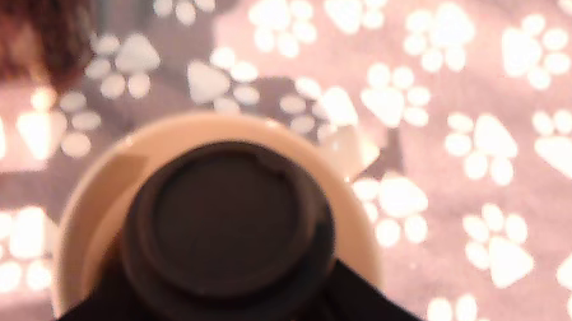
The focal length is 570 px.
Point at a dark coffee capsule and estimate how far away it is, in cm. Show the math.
Position in the image: (228, 237)
Opposite edges: (167, 319), (291, 159)
Span in pixels = sqrt((291 - 167)^2 + (319 - 159)^2) = 202 px
True span: about 3.3 cm
Distance from the camera = focal length * true span / span in pixels = 570 * 3.3 / 202 = 9.3 cm
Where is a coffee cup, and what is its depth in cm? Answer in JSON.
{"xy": [83, 237], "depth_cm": 15.3}
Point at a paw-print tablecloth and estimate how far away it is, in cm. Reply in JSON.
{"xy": [457, 89], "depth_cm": 26.1}
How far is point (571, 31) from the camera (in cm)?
27.4
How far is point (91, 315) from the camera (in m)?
0.090
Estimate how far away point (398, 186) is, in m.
0.238
